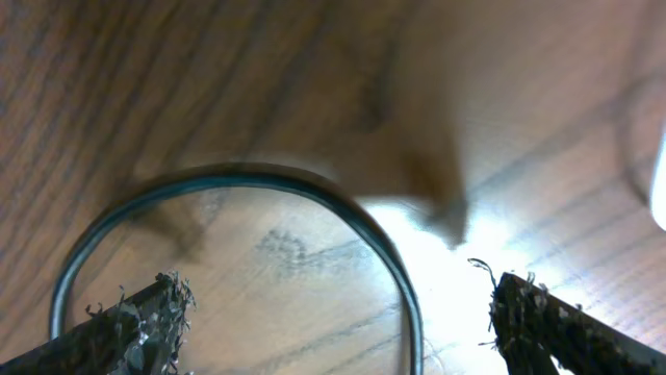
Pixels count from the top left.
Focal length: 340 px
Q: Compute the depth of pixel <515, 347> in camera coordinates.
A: 7.5 cm
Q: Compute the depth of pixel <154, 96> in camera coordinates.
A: 9.1 cm
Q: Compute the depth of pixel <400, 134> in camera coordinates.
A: 9.6 cm
